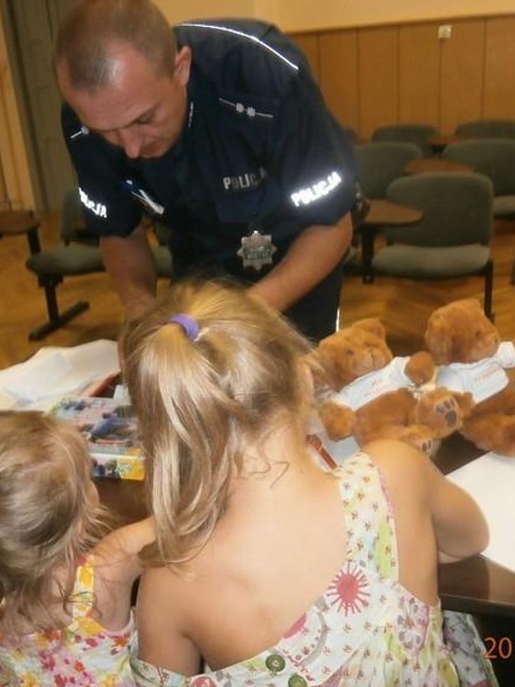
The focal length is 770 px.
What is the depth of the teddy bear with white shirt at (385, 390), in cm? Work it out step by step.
Edges: (317, 406), (473, 405)
Real size: about 26.8 cm
Size in pixels = sqrt((473 - 317)^2 + (406 - 405)^2) = 156 px
Depth = focal length * real size / size in pixels = 770 * 26.8 / 156 = 132.3 cm
